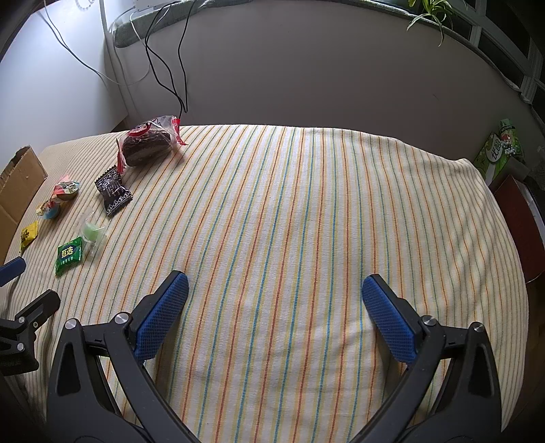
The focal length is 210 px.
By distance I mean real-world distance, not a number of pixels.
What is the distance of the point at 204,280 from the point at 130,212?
0.286 feet

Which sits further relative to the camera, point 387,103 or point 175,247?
point 387,103

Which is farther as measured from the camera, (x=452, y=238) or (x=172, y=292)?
(x=452, y=238)

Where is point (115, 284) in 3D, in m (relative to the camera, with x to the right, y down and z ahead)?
(-0.104, 0.045, 0.103)

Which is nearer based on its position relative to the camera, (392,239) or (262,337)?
(262,337)

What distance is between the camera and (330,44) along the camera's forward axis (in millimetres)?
322

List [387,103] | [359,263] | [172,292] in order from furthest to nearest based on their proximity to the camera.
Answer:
[387,103], [359,263], [172,292]

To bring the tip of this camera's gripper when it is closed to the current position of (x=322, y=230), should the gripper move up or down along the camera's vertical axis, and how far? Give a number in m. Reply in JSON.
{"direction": "up", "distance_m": 0.027}

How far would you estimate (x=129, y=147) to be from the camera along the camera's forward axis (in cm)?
14.6

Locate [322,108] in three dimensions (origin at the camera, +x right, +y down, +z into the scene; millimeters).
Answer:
(116, -258, 451)

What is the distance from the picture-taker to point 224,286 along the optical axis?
106 millimetres

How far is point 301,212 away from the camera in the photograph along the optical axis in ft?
0.44

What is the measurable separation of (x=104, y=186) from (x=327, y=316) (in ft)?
0.66

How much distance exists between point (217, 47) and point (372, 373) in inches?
22.43

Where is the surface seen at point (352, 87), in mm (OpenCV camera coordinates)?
(180, -293, 391)

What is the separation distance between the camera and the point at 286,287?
10.6 cm

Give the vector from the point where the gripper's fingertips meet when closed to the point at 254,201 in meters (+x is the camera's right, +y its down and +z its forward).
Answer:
(-0.014, -0.045, 0.009)

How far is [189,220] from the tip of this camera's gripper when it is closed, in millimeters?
66

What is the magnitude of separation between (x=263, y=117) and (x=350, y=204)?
441 millimetres

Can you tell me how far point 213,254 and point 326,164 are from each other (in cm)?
10.7

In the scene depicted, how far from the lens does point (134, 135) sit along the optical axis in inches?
5.65

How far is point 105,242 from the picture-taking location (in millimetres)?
121

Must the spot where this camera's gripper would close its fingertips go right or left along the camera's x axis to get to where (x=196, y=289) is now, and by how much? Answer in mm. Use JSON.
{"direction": "left", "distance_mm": 44}

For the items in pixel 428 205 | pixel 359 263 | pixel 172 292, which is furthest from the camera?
pixel 428 205

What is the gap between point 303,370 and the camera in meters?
0.08

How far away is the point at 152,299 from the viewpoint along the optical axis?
0.08m

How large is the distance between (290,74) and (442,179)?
0.40m
